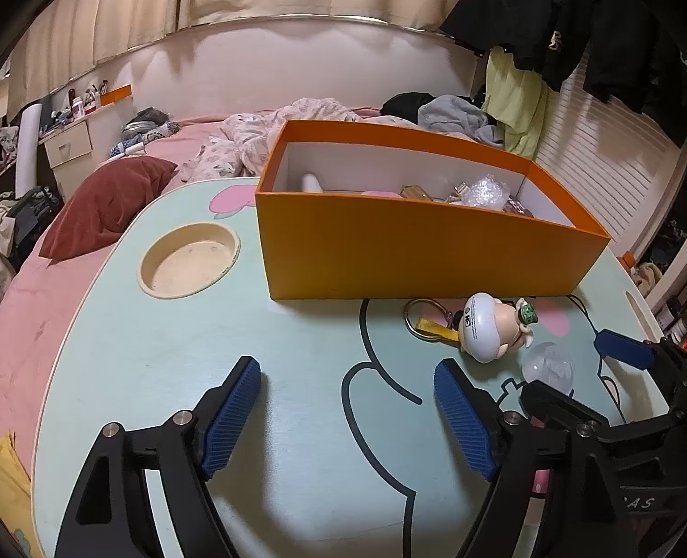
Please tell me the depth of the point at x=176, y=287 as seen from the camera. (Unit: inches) That's 6.3in.
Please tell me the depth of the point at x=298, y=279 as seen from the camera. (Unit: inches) That's 5.7in.
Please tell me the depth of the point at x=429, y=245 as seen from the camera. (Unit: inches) That's 5.2in.
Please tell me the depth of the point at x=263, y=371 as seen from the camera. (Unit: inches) That's 4.9in.
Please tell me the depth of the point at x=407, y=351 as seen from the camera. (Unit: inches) That's 5.4in.
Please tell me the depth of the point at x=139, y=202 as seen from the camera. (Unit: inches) That's 23.1in.
